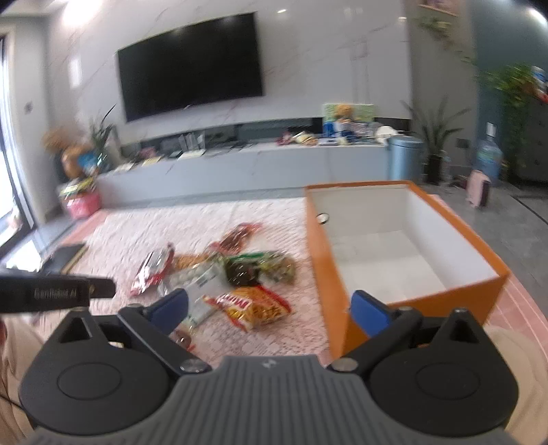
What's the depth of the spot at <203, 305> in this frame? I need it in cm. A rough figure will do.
around 39 cm
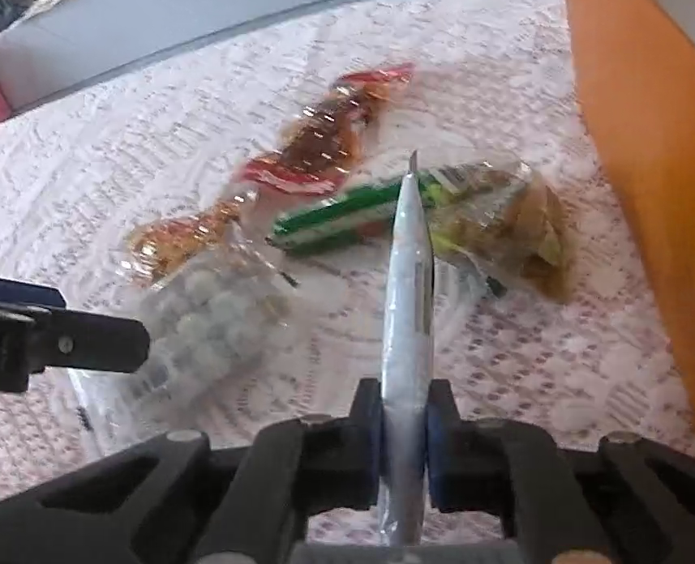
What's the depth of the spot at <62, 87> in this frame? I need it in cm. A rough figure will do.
around 193 cm
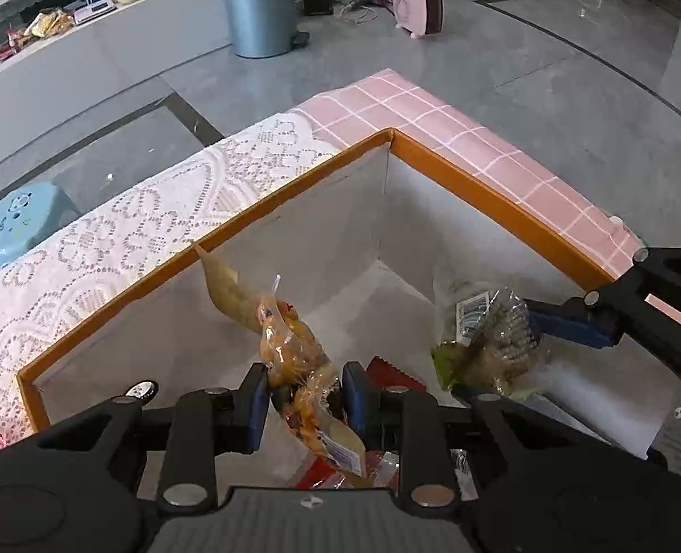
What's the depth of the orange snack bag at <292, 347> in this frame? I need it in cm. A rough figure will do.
around 14 cm
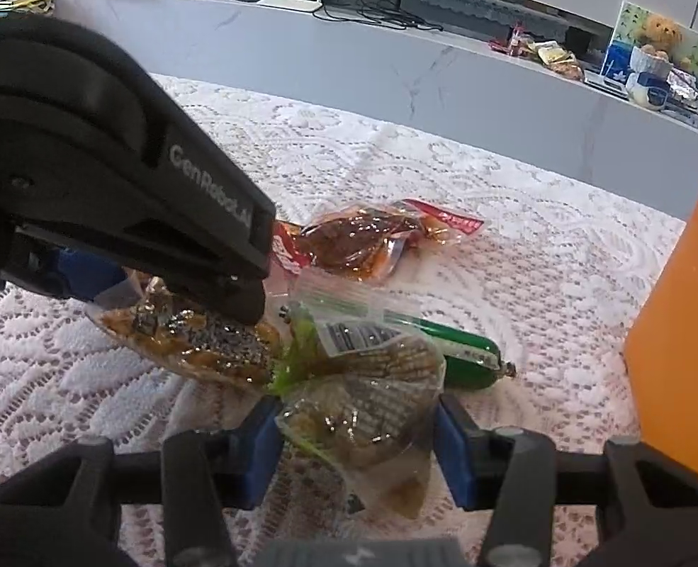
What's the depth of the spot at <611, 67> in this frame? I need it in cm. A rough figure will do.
around 150 cm
